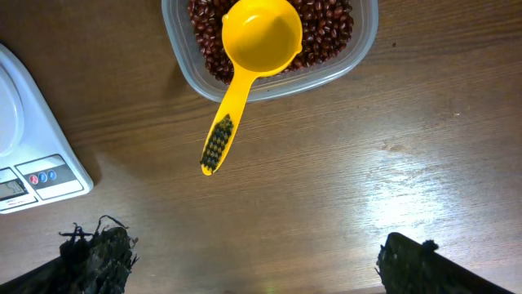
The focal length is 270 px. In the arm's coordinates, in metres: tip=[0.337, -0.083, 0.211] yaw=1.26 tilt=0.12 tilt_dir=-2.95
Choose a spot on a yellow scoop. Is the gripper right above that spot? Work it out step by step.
Yellow scoop: pixel (262, 21)
Spot straight below the gripper: (271, 116)
Gap right in the image ~ -0.008 m
Gap up in the image ~ 0.092 m
Image right, in the arm's axes = (cos(yaw), sin(yaw)) = (cos(1.26), sin(1.26)) = (0.306, 0.952)
Image up, in the arm's axes = (-sin(yaw), cos(yaw)) = (-0.952, 0.306)
Move = gap right * image right + gap up * image up = -0.008 * (0.306, 0.952) + 0.092 * (-0.952, 0.306) = (-0.090, 0.021) m
Goal = tip + move = (0.337, -0.083) + (-0.090, 0.021) = (0.247, -0.062) m
Distance to move = sqrt((-0.090)**2 + 0.021**2) = 0.092 m
Lined up (within 0.02 m)? 0.092 >= 0.02, so no
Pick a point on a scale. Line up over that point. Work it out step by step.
Scale: pixel (44, 176)
Spot straight below the gripper: (271, 116)
Gap right in the image ~ -0.285 m
Gap up in the image ~ -0.079 m
Image right, in the arm's axes = (cos(yaw), sin(yaw)) = (cos(1.26), sin(1.26)) = (0.306, 0.952)
Image up, in the arm's axes = (-sin(yaw), cos(yaw)) = (-0.952, 0.306)
Move = gap right * image right + gap up * image up = -0.285 * (0.306, 0.952) + (-0.079) * (-0.952, 0.306) = (-0.012, -0.295) m
Goal = tip + move = (0.337, -0.083) + (-0.012, -0.295) = (0.325, -0.378) m
Distance to move = sqrt((-0.012)**2 + (-0.295)**2) = 0.295 m
Already lined up (within 0.02 m)? 0.295 >= 0.02, so no
